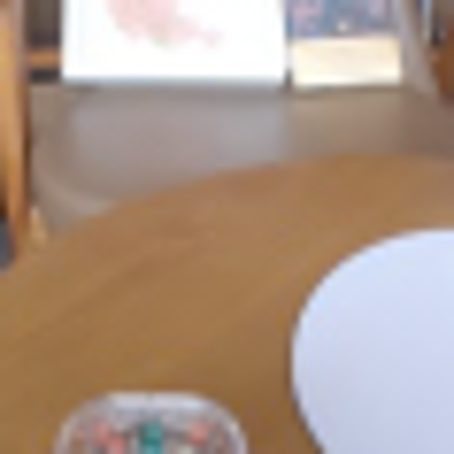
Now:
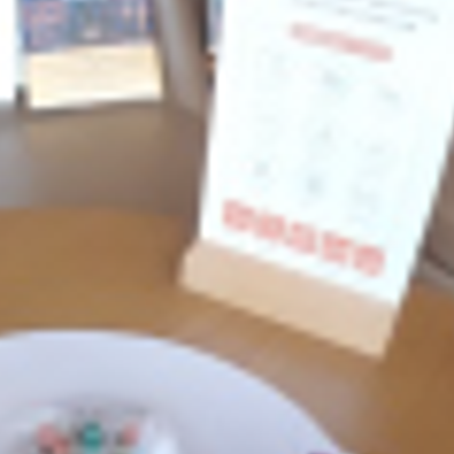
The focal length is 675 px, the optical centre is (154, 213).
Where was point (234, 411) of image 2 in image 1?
out of view
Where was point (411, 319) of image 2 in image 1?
out of view
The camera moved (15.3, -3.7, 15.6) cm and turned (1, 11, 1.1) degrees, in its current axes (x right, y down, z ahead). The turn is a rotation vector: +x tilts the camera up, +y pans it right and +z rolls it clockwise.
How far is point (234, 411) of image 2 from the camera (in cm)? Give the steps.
Same point in image 1: out of view, so can't triangulate
Depth ~ 26.0 cm
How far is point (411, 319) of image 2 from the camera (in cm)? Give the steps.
Same point in image 1: out of view, so can't triangulate
Depth ~ 31.7 cm
